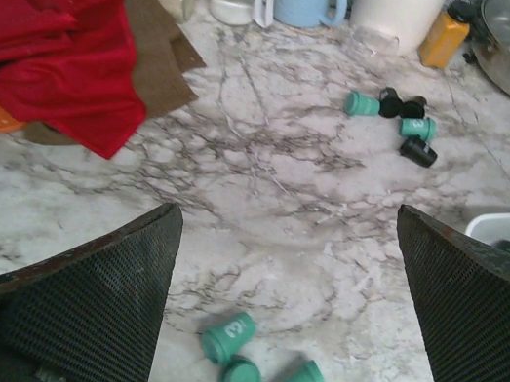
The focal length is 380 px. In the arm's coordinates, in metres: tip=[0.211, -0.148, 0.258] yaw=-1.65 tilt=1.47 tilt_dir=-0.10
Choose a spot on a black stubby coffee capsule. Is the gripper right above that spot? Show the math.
Black stubby coffee capsule: at (414, 149)
Going straight down, the gripper lands at: (231, 328)
Offset right in the picture: about 0.220 m
Offset up in the picture: about 0.233 m
Picture right, in the arm's axes = (cos(yaw), sin(yaw)) = (cos(-1.65), sin(-1.65)) = (-0.079, -0.997)
Picture up, in the arm's axes = (-sin(yaw), cos(yaw)) = (0.997, -0.079)
Move = offset right * picture right + offset up * picture up = 0.220 * (-0.079, -0.997) + 0.233 * (0.997, -0.079) = (0.215, -0.238) m
New position = tip + move = (0.211, -0.148) + (0.215, -0.238) = (0.426, -0.386) m
Distance to move = sqrt(0.215^2 + (-0.238)^2) = 0.321 m
Lined up (within 0.02 m)? 0.321 >= 0.02, so no
